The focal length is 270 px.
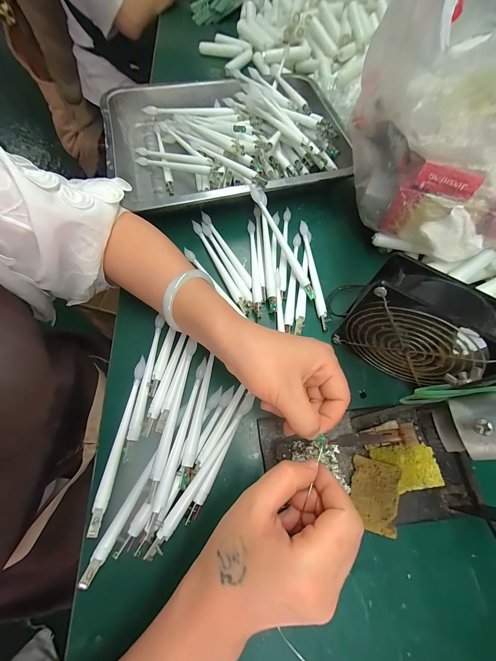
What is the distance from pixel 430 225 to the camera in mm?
281

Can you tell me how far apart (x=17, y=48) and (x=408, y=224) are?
102.2 centimetres

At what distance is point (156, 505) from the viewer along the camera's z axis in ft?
0.741

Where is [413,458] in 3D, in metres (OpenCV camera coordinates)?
(0.155, 0.120, 0.250)

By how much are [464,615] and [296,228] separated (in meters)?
0.425

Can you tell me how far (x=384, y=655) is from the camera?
209mm

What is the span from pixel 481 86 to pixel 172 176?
354mm

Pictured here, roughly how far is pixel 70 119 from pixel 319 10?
0.761m

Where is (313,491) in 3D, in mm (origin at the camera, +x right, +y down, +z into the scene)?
(46, 113, 188)

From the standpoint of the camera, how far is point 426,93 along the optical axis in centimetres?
23.5

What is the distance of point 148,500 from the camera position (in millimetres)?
233

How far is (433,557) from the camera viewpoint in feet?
0.765

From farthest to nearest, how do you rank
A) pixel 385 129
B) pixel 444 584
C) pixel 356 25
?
pixel 356 25, pixel 385 129, pixel 444 584

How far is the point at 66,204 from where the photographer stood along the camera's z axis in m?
0.226

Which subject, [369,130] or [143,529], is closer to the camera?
[143,529]

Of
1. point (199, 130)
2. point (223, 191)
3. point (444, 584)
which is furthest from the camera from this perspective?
point (199, 130)

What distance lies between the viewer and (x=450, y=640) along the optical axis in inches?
8.32

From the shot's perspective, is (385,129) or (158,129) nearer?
(385,129)

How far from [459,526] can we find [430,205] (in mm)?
304

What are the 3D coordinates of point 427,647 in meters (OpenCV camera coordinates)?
(0.141, 0.249, 0.210)

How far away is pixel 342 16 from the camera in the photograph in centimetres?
45.7

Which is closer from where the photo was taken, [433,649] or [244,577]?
[244,577]

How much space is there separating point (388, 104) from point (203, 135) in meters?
0.238
